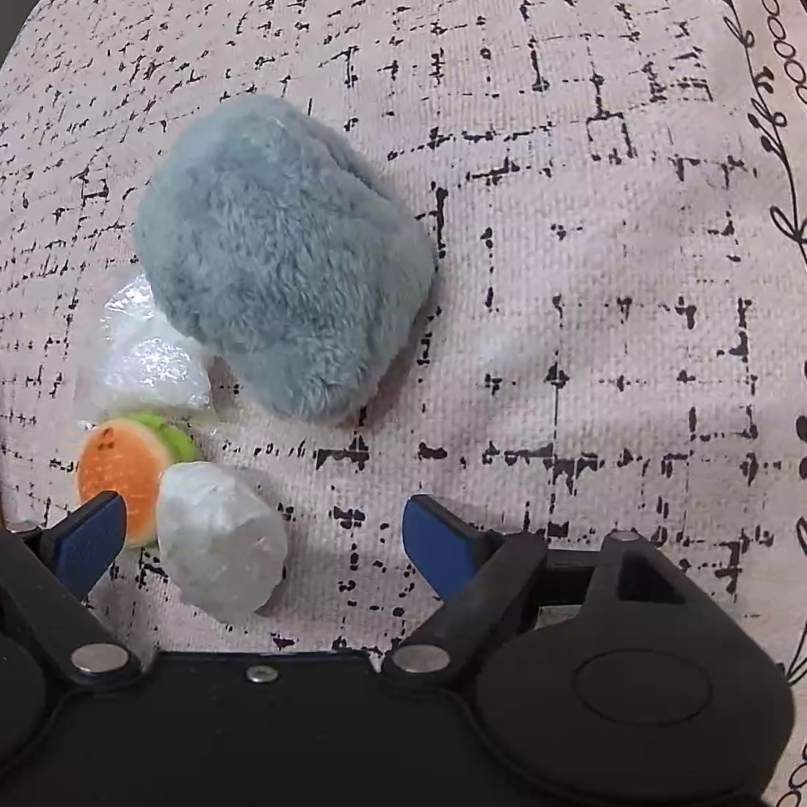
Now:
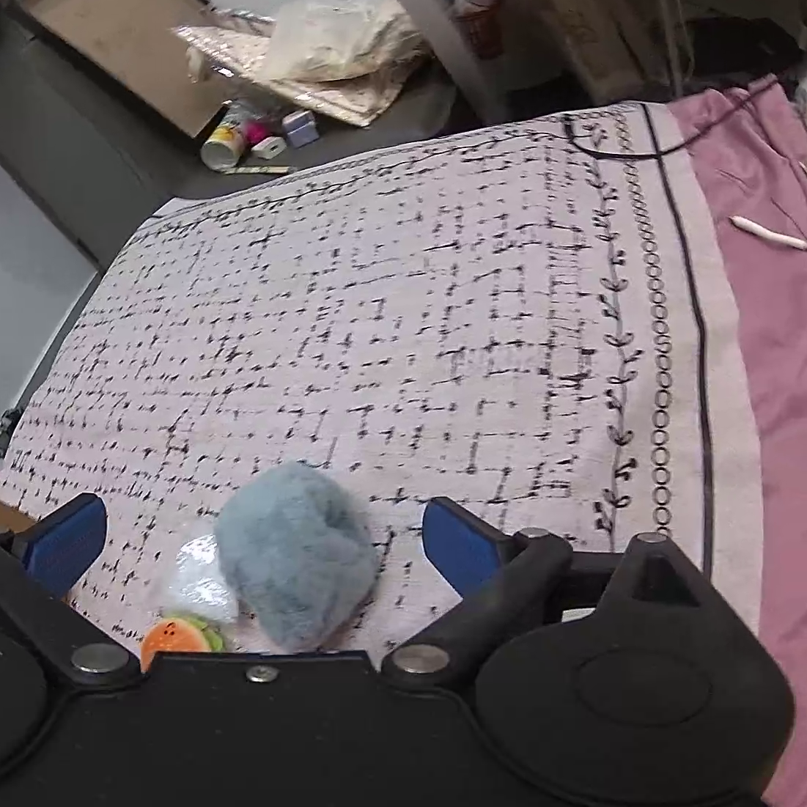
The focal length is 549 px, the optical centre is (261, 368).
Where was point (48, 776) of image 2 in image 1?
on the gripper
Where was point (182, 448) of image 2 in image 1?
[101, 192]
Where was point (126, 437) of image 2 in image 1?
[34, 210]
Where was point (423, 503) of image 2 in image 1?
[479, 141]
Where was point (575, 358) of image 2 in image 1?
out of view
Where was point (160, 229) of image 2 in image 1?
out of view
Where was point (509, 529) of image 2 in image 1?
[641, 149]
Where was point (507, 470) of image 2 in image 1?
[596, 82]
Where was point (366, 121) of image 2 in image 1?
out of view
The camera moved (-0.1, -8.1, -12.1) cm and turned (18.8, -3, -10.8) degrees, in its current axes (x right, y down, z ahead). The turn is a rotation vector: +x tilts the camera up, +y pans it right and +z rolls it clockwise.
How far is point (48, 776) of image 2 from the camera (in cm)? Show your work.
Match in image 1: it moves with the camera, so can't triangulate
Depth ≈ 3.7 cm
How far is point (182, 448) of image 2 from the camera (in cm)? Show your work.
Match in image 1: (101, 192)
Lens distortion: too large to triangulate
Depth ≈ 44.8 cm
